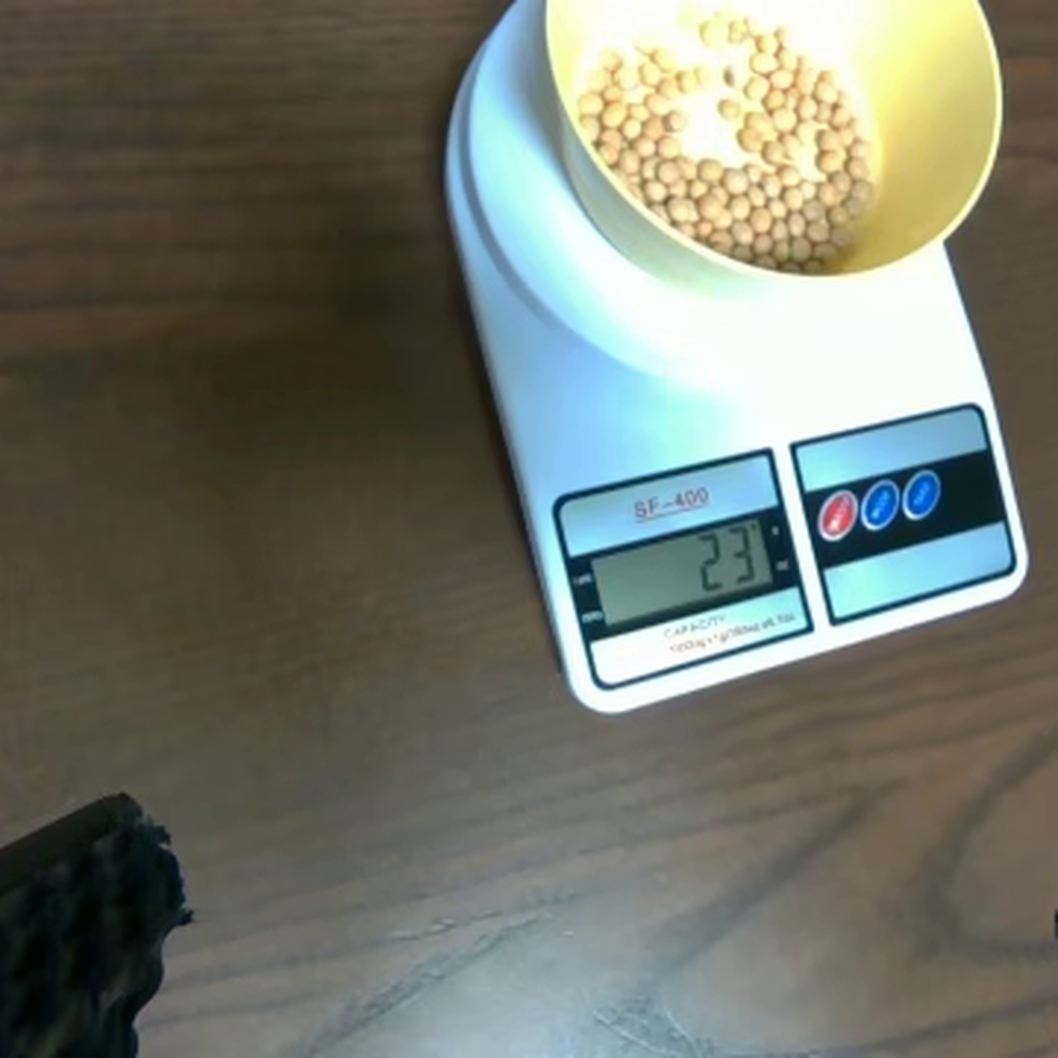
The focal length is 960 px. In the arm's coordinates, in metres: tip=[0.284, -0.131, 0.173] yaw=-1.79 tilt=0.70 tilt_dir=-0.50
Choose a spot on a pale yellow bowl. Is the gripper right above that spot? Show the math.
Pale yellow bowl: pixel (774, 124)
Spot straight below the gripper: (472, 784)
Gap right in the picture ≈ 0.073 m
Gap up in the picture ≈ 0.185 m
Picture right, in the arm's axes = (cos(yaw), sin(yaw)) = (cos(-1.79), sin(-1.79)) = (-0.217, -0.976)
Picture up, in the arm's axes = (-sin(yaw), cos(yaw)) = (0.976, -0.217)
Move = gap right · picture right + gap up · picture up = 0.073 · (-0.217, -0.976) + 0.185 · (0.976, -0.217) = (0.165, -0.111) m
Goal = tip + move = (0.284, -0.131) + (0.165, -0.111) = (0.449, -0.242) m
Distance to move = √(0.165² + (-0.111)²) = 0.199 m
Lined up (within 0.02 m)? 0.199 ≥ 0.02, so no
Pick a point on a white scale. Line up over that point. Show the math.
White scale: pixel (768, 559)
Spot straight below the gripper: (472, 784)
Gap right in the picture ≈ 0.081 m
Gap up in the picture ≈ 0.064 m
Picture right, in the arm's axes = (cos(yaw), sin(yaw)) = (cos(-1.79), sin(-1.79)) = (-0.217, -0.976)
Picture up, in the arm's axes = (-sin(yaw), cos(yaw)) = (0.976, -0.217)
Move = gap right · picture right + gap up · picture up = 0.081 · (-0.217, -0.976) + 0.064 · (0.976, -0.217) = (0.045, -0.093) m
Goal = tip + move = (0.284, -0.131) + (0.045, -0.093) = (0.329, -0.224) m
Distance to move = √(0.045² + (-0.093)²) = 0.103 m
Lined up to begin with (within 0.02 m)? 0.103 ≥ 0.02, so no
